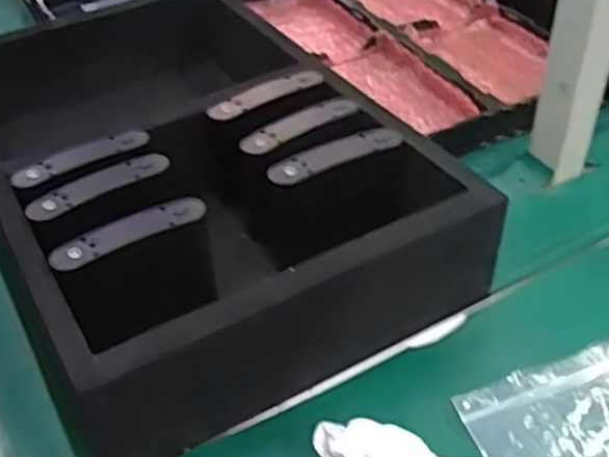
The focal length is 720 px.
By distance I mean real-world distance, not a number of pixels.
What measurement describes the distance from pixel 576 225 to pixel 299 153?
295 millimetres

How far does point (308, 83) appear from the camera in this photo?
2.409 feet

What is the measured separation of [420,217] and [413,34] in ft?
1.730

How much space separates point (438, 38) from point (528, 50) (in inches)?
4.79

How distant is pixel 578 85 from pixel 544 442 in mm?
350

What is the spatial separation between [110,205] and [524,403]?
37.7 cm

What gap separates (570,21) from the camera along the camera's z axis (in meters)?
0.673

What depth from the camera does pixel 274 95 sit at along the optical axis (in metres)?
0.723

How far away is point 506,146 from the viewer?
2.740 ft

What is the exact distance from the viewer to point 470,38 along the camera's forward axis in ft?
3.431

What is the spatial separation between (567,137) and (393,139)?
0.209 metres

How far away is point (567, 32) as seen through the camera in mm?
683

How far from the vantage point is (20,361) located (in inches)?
24.84

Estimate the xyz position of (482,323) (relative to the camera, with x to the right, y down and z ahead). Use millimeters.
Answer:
(155, 85, 639)

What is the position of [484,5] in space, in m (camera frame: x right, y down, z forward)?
(0.252, -0.313, 1.060)

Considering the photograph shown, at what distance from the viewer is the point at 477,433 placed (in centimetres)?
55.0

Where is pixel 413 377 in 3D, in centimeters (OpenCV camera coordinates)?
(8.9, 12.5, 60.1)

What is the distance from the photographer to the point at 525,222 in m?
0.735
